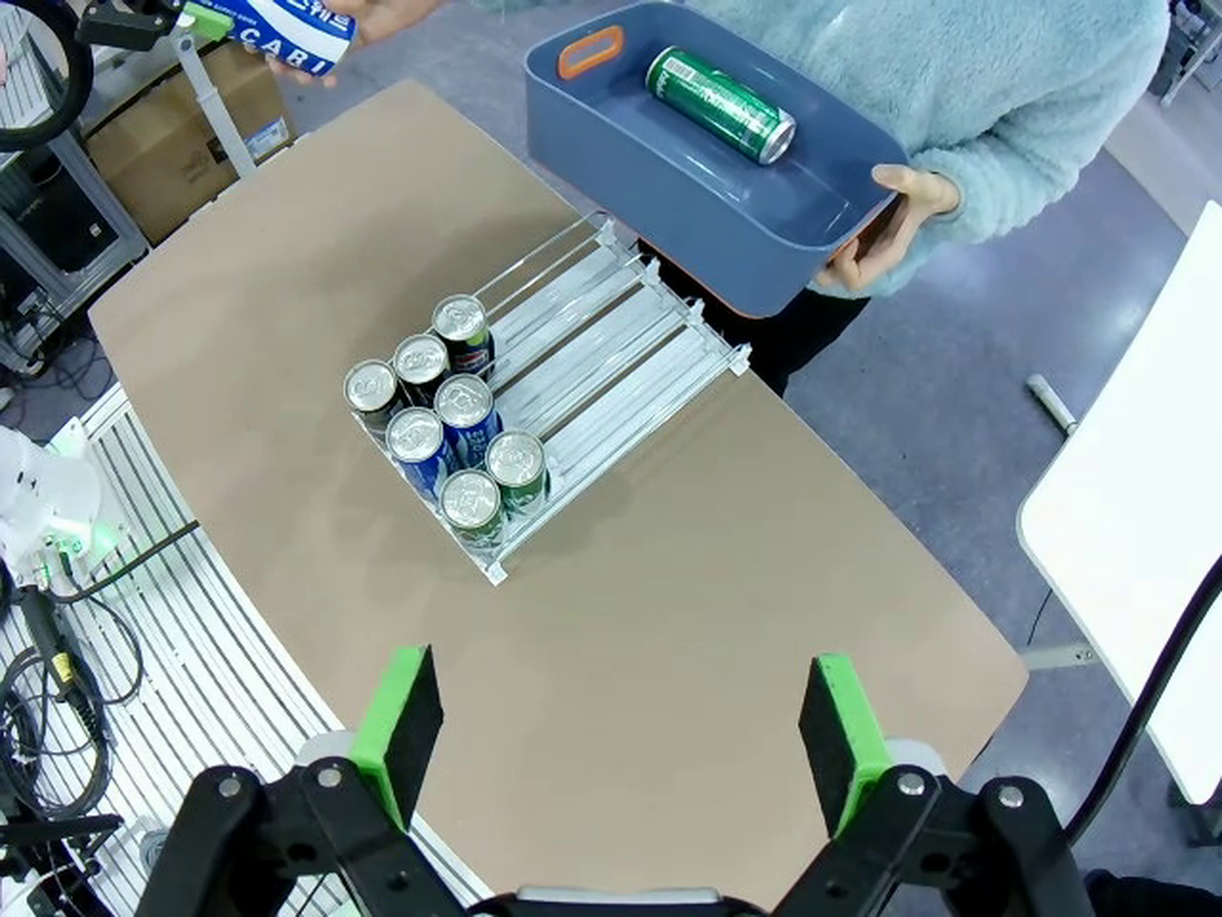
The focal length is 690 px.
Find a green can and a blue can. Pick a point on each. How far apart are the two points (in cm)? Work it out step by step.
Green can: at (472, 511), depth ≈ 57.0 cm
Blue can: at (468, 415), depth ≈ 59.3 cm
Difference across the image ≈ 8.3 cm
Depth difference = 59.3 − 57.0 = 2.3 cm
Straight-line distance = √(difference across the image² + depth difference²) = √(8.3² + 2.3²) = 8.6 cm
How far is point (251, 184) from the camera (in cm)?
82.1
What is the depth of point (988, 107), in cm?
49.5
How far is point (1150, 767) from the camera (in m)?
1.515
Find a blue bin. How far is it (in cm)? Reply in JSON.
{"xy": [749, 228], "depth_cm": 44.8}
